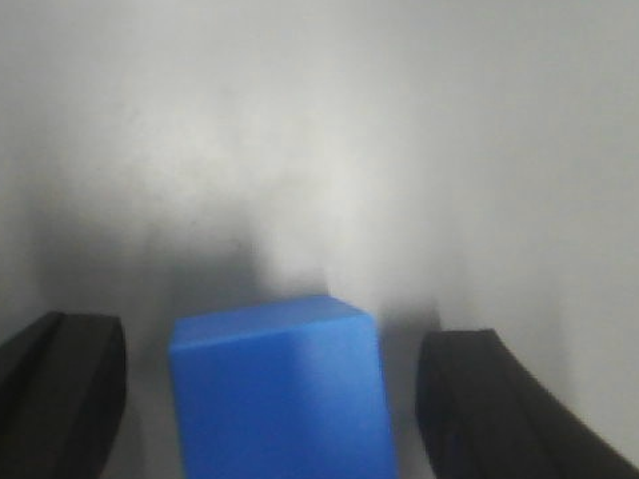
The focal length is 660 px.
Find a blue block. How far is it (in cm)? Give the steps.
Pixel: (288, 446)
Opposite edges: (181, 440), (387, 409)
Apparent size = sqrt((387 - 181)^2 + (440 - 409)^2) = 208 px
Real size ≈ 3.5 cm
Distance from the camera = focal length * real size / apparent size = 660 * 3.5 / 208 = 11.1 cm
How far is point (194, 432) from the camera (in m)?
0.108
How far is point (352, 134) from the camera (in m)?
0.139
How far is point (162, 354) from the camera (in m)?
0.139
